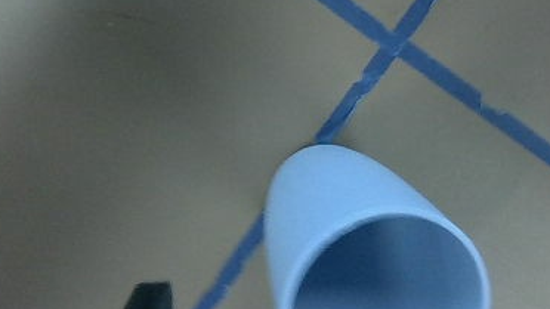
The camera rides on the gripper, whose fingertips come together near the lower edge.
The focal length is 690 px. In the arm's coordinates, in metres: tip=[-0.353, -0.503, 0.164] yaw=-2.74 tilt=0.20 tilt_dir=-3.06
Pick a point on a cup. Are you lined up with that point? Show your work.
Cup: pixel (379, 284)
Going straight down, the gripper lands at: (270, 116)
Error right in the image: about 0.043 m
Error up in the image: about -0.071 m
Image right, in the arm's axes = (cos(yaw), sin(yaw)) = (cos(-2.74), sin(-2.74)) = (-0.920, -0.391)
Image up, in the arm's axes = (-sin(yaw), cos(yaw)) = (0.391, -0.920)
Move = error right * image right + error up * image up = 0.043 * (-0.920, -0.391) + (-0.071) * (0.391, -0.920) = (-0.067, 0.049) m
New position = tip + move = (-0.353, -0.503) + (-0.067, 0.049) = (-0.420, -0.454) m
Distance to move = sqrt((-0.067)^2 + 0.049^2) = 0.083 m
Lined up (within 0.02 m)? 0.083 >= 0.02, so no
